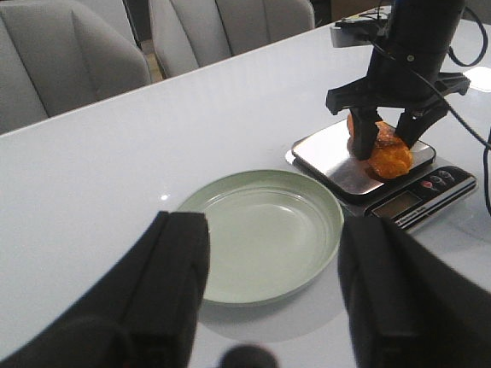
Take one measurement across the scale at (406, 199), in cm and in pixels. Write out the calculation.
True span ≈ 21.1 cm
Opposite edges: (288, 151), (459, 198)
Apparent span = √((459 - 288)² + (198 - 151)²) = 177 px
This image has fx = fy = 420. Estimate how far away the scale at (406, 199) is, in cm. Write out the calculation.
Distance from the camera = focal length × true span / apparent span = 420 × 21.1 / 177 = 50.1 cm
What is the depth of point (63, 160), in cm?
67.8
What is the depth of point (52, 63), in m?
1.04
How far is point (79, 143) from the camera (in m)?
0.72
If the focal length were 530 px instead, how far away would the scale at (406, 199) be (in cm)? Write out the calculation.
Distance from the camera = focal length × true span / apparent span = 530 × 21.1 / 177 = 63.2 cm
